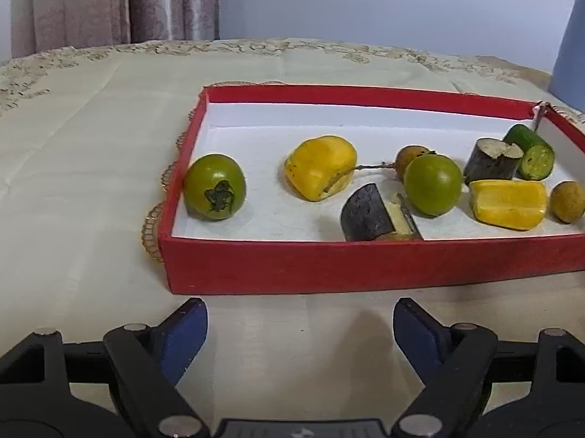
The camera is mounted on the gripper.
Please tell me the depth of the green tomato as seen from the camera.
Options: 203 millimetres | 93 millimetres
203 millimetres

whats closer to the camera the dark cut chunk or the cream embroidered tablecloth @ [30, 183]
Options: the dark cut chunk | the cream embroidered tablecloth
the dark cut chunk

Looking at the picture, what's the actual width of the green round fruit @ [432, 185]?
Options: 158 millimetres | 76 millimetres | 36 millimetres | 17 millimetres
36 millimetres

Please compute the straight-line distance between the small round brown fruit @ [568, 201] and the dark stump @ [490, 160].
Options: 16 millimetres | 63 millimetres | 126 millimetres | 32 millimetres
63 millimetres

